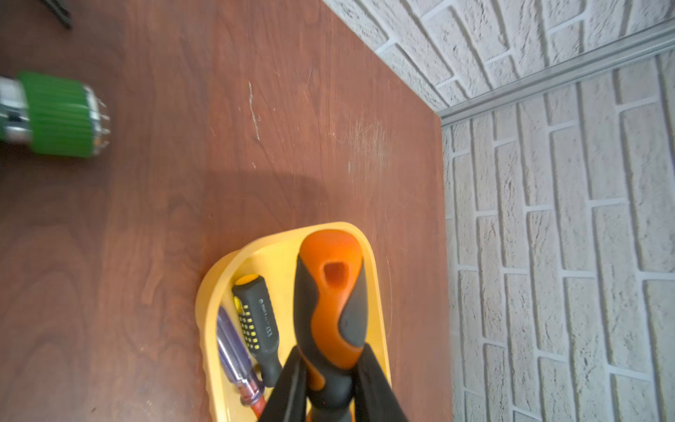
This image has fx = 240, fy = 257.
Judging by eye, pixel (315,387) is 72 millimetres from the camera.
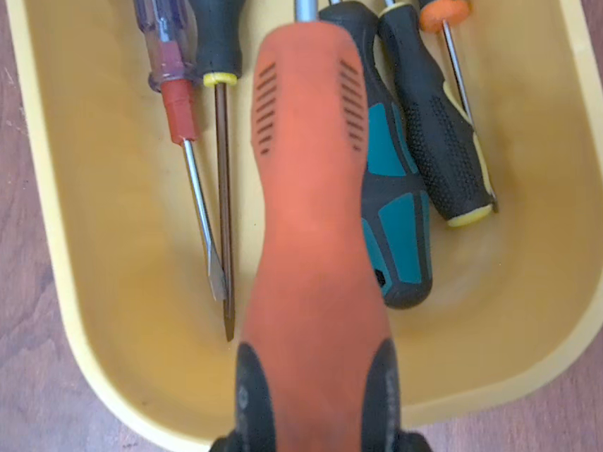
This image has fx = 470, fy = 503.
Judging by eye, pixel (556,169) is 150 millimetres from the camera.
